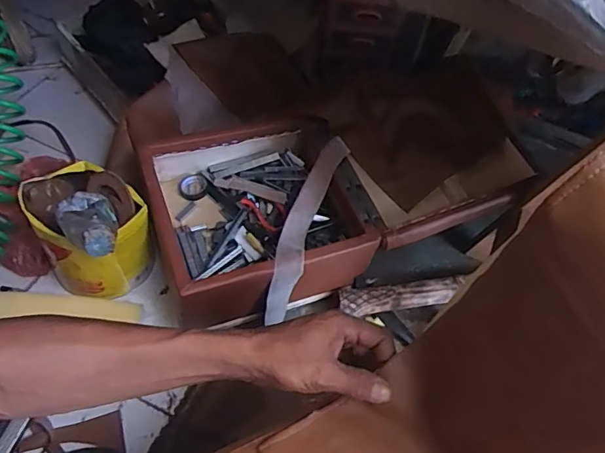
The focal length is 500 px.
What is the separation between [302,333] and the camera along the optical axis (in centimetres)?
42.0

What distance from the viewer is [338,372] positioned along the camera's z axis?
0.41 m

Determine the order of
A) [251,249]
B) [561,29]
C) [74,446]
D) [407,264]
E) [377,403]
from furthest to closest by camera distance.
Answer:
[407,264]
[251,249]
[74,446]
[377,403]
[561,29]

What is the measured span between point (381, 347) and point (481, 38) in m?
0.81

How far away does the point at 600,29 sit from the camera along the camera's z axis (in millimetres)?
361

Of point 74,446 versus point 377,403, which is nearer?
point 377,403

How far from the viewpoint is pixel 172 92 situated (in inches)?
34.00

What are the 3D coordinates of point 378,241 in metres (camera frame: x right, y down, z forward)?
(0.109, 0.022, 0.719)

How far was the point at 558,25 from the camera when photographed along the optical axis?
1.264 ft

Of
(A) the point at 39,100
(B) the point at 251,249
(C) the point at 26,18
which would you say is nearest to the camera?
(B) the point at 251,249

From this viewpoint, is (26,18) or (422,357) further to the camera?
(26,18)

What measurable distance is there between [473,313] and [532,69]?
0.85 m

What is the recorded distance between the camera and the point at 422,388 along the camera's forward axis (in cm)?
41.3

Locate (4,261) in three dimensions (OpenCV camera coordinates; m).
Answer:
(-0.435, 0.051, 0.733)

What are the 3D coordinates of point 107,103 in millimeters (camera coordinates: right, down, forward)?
(-365, -229, 939)

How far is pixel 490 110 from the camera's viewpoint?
787 mm

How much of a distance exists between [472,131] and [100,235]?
1.882ft

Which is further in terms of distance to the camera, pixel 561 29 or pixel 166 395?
pixel 166 395

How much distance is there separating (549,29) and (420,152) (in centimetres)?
42.2

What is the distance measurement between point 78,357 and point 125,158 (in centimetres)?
48.9

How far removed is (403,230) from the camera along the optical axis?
2.373 ft

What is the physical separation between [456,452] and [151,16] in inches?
34.59

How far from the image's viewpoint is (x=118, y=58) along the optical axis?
0.92 meters
